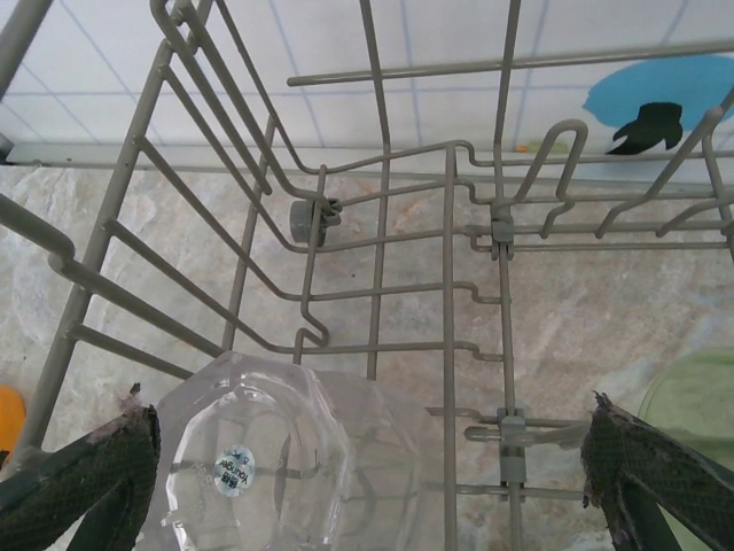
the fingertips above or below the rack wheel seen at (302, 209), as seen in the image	Below.
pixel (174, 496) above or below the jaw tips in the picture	Below.
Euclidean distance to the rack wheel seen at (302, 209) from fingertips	0.192 m.
